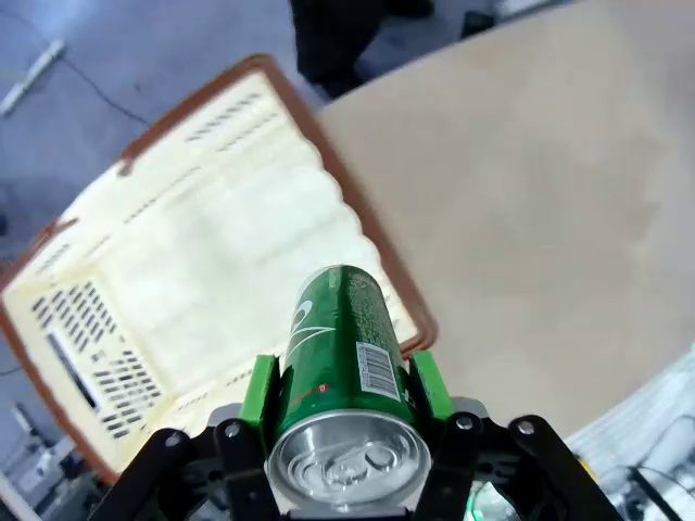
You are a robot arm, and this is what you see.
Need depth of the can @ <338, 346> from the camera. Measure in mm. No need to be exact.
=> 135 mm
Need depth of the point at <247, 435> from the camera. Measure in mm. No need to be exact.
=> 95 mm
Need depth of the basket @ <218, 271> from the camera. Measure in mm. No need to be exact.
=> 488 mm
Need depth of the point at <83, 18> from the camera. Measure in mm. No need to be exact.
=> 1190 mm
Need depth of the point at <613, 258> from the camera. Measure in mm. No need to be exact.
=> 472 mm
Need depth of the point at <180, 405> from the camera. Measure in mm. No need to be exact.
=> 484 mm
